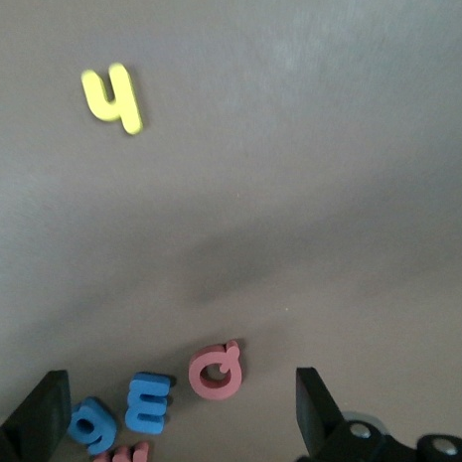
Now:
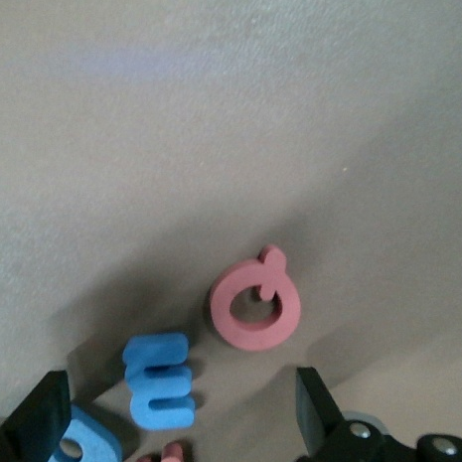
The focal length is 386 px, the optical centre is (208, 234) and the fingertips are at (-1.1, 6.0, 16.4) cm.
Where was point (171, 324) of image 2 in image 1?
[162, 371]
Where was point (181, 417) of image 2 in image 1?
[154, 427]
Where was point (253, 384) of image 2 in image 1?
[203, 417]
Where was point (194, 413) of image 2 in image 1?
[163, 427]
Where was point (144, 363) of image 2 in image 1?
[141, 391]
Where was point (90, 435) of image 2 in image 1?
[98, 418]
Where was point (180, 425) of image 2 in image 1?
[151, 432]
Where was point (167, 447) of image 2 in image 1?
[139, 443]
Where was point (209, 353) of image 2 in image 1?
[180, 393]
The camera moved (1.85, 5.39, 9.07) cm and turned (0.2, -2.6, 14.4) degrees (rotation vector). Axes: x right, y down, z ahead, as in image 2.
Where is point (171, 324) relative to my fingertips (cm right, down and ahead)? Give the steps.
In image 1: (162, 371)
Lens distortion: small
Without the rotation = (162, 371) rotated by (-0.2, 2.6, -14.4) degrees = (215, 377)
Shift in y = 377 - 324 = 53 px
Pixels from centre = 377 - 234 = 143 px
Depth = (focal length * move down - pixels from centre * move ahead) / shift = (386 * 5.39 - 143 * 9.07) / 53 = (2080.54 - 1297.01) / 53 = 783.53 / 53 = 14.8 cm
Right of the camera = (x - centre x) * depth / focal length = (171 - 208) * 14.8 / 386 = -1.4 cm
Down from the camera = (y - centre y) * depth / focal length = (324 - 234) * 14.8 / 386 = 3.5 cm
Offset = (right, down, depth) - fingertips = (-1.4, 3.5, 14.8) - (-1.1, 6.0, 16.4) = (-0.3, -2.5, -1.6) cm
Between the fingers? no
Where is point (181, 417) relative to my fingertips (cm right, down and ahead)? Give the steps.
In image 1: (154, 427)
Lens distortion: small
Without the rotation = (154, 427) rotated by (-0.2, 2.6, -14.4) degrees = (221, 433)
Shift in x = 221 - 181 = 40 px
Pixels from centre = 221 - 208 = 13 px
Depth = (focal length * move right - pixels from centre * move ahead) / shift = (386 * 1.85 - 13 * 9.07) / 40 = (714.1 - 117.91) / 40 = 596.19 / 40 = 14.9 cm
Right of the camera = (x - centre x) * depth / focal length = (181 - 208) * 14.9 / 386 = -1.0 cm
Down from the camera = (y - centre y) * depth / focal length = (417 - 234) * 14.9 / 386 = 7.1 cm
Offset = (right, down, depth) - fingertips = (-1.0, 7.1, 14.9) - (-1.1, 6.0, 16.4) = (0.1, 1.1, -1.5) cm
Between the fingers? maybe
